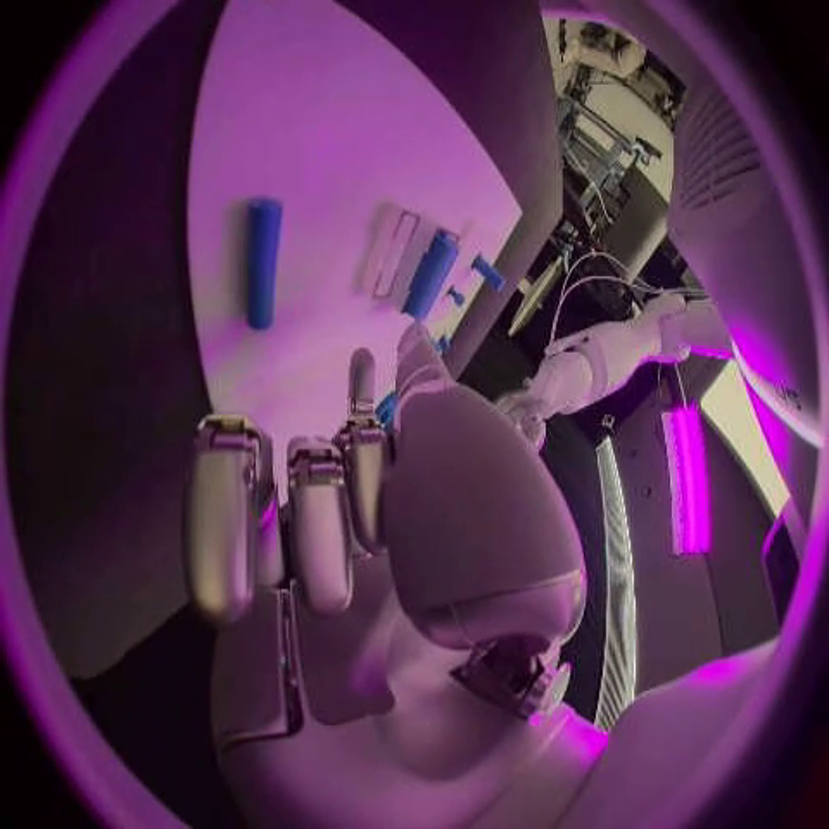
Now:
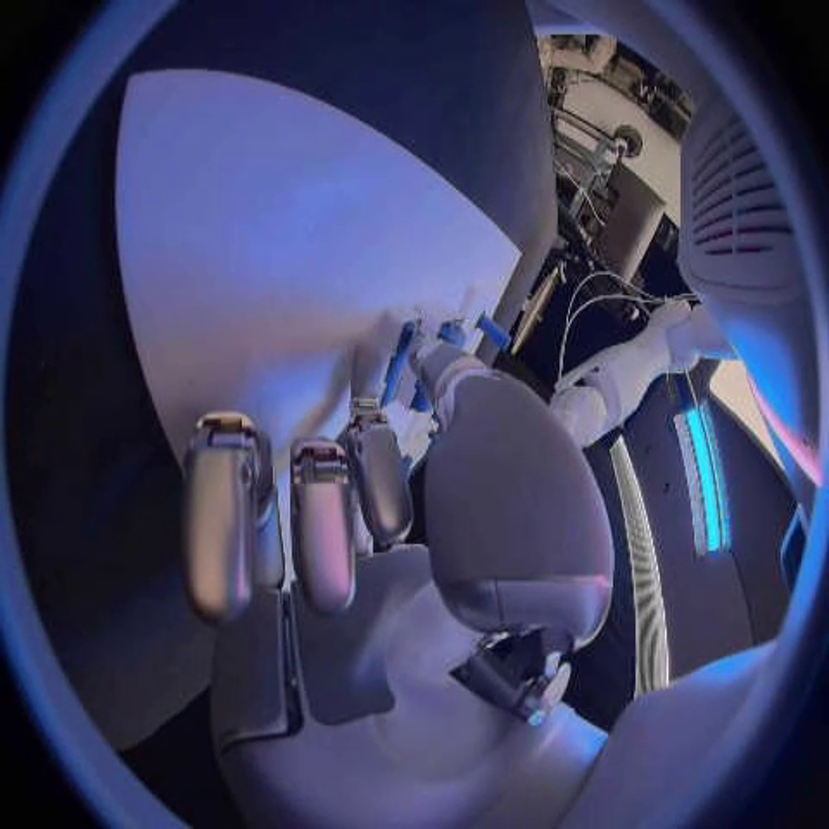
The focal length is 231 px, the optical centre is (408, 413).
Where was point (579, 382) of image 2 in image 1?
[569, 349]
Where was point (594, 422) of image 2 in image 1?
[580, 387]
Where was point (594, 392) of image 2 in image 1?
[583, 359]
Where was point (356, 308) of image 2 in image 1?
[367, 186]
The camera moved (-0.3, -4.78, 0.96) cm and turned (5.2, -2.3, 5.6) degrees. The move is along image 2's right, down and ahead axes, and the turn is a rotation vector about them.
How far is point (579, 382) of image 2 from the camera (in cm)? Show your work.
In image 1: (569, 349)
Lens distortion: too large to triangulate
Estimated depth ≈ 33.8 cm
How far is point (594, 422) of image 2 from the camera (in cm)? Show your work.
In image 1: (580, 387)
Lens distortion: too large to triangulate
Estimated depth ≈ 30.4 cm
